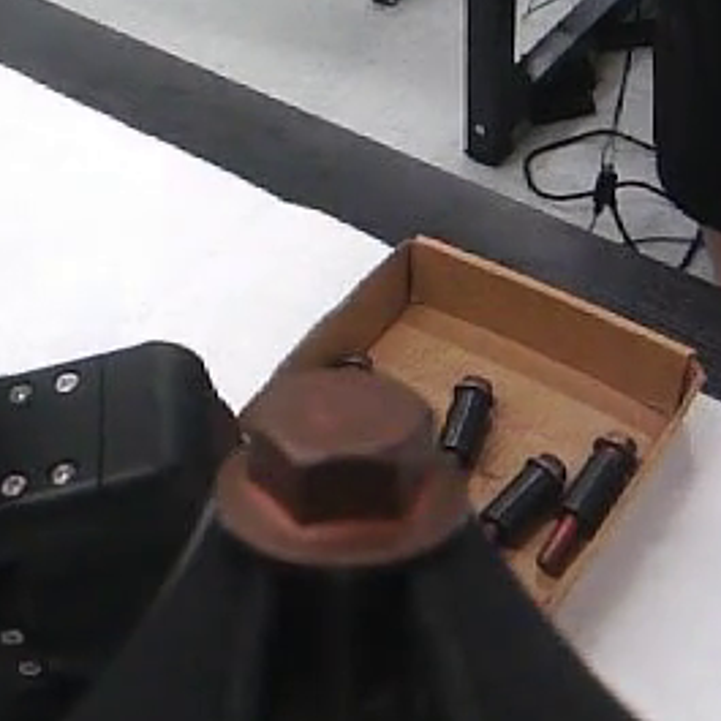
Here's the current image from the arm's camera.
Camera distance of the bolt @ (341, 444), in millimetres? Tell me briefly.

About 99 millimetres.

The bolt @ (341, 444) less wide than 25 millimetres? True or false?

true

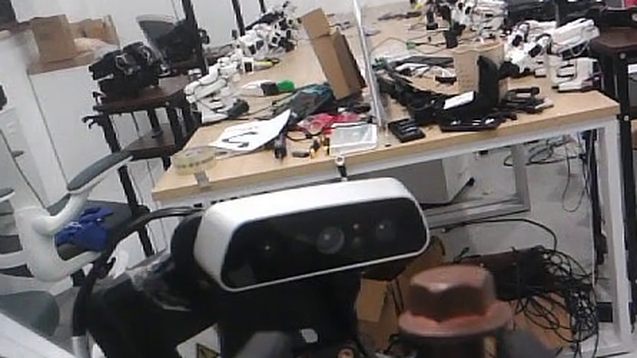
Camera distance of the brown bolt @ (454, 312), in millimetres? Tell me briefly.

About 119 millimetres.

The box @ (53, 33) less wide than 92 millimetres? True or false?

false

